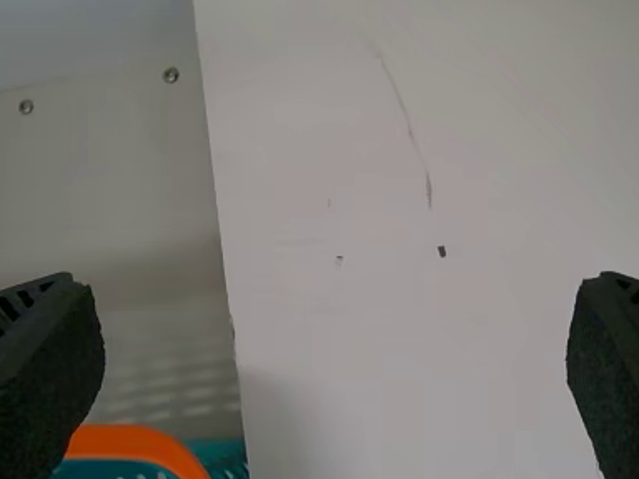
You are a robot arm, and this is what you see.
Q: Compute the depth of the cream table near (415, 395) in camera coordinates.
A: 35.7 cm
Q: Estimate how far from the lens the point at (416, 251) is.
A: 36.6 cm
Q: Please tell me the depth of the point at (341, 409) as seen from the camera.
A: 36.6 cm
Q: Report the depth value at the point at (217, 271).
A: 54.8 cm
